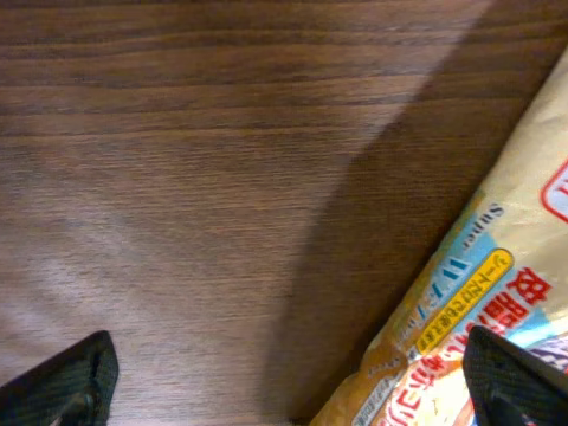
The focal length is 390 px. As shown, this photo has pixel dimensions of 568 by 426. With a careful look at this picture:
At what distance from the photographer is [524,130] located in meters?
0.10

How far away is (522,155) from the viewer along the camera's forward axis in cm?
10.2

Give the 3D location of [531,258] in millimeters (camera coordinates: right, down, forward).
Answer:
(65, 12, 98)

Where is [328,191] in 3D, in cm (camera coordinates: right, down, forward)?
(1.4, -0.7, 12.3)

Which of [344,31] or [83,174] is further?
[83,174]

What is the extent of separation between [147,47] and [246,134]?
0.04 metres

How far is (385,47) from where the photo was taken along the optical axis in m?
0.10

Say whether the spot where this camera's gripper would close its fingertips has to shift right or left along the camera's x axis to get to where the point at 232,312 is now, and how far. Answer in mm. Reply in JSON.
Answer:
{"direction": "left", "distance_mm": 21}

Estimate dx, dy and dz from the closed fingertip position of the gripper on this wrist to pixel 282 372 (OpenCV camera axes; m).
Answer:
(-0.002, 0.036, 0.073)

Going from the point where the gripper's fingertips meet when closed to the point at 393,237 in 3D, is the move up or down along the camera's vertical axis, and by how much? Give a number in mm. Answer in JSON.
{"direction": "up", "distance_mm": 25}

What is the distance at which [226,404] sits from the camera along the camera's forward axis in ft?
0.59

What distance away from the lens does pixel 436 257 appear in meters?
0.12

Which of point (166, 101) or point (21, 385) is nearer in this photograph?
point (21, 385)

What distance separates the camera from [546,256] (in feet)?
0.32

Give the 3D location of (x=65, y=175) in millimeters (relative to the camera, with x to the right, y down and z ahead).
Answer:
(-68, -12, 121)

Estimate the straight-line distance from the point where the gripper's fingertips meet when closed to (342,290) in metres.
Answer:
0.05

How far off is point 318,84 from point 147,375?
0.469 feet

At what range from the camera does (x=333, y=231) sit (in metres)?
0.13

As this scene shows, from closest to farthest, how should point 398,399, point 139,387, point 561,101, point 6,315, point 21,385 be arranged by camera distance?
point 21,385
point 561,101
point 398,399
point 6,315
point 139,387

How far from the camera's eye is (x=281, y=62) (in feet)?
0.34

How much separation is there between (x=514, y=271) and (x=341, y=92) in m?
0.07

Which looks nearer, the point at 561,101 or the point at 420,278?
the point at 561,101

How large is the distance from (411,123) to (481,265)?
0.04 m

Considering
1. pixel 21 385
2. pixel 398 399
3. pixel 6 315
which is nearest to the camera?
pixel 21 385

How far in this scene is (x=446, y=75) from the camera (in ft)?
0.34

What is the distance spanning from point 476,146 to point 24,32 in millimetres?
129

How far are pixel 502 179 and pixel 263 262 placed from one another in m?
0.08
